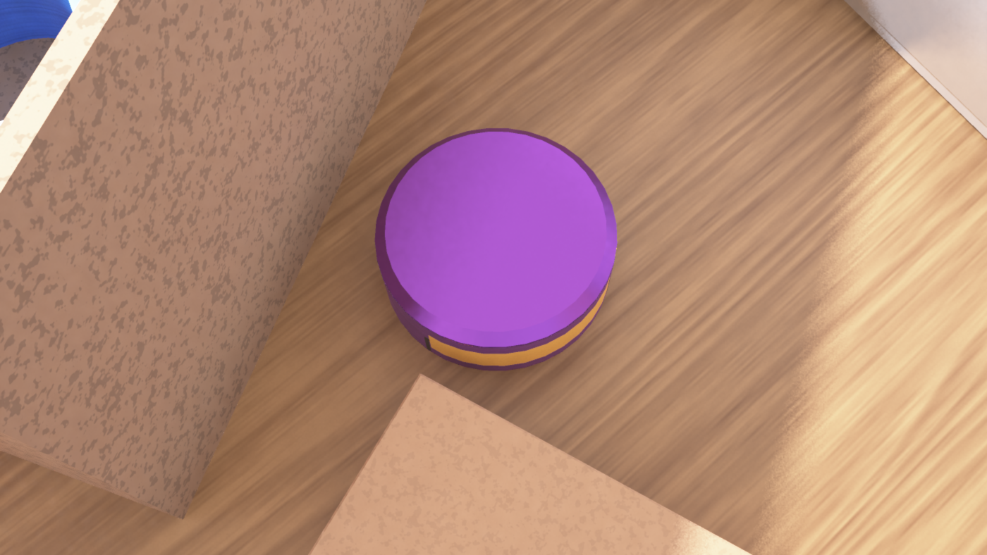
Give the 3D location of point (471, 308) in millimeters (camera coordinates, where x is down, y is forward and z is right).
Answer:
(10, 320, -7)

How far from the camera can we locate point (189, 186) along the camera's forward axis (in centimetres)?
26.0

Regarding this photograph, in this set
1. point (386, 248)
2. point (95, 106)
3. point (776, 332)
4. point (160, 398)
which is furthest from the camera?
point (776, 332)

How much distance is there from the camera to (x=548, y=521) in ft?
0.990

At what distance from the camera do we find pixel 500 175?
0.340 meters

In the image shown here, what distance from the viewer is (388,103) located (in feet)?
1.291

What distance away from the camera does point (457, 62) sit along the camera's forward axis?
40.1 cm

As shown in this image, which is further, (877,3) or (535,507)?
(877,3)

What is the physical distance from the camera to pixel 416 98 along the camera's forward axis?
1.292 feet

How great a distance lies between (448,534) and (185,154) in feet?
0.460

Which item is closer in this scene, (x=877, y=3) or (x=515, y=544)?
(x=515, y=544)

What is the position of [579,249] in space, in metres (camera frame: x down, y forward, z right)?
(-0.010, 0.328, 0.030)

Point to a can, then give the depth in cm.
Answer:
(496, 248), 32.9 cm

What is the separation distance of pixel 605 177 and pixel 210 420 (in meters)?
0.174

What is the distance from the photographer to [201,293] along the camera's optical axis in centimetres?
28.8

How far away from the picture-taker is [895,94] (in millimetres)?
391

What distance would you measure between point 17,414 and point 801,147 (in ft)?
0.971

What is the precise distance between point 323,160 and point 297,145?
0.097ft
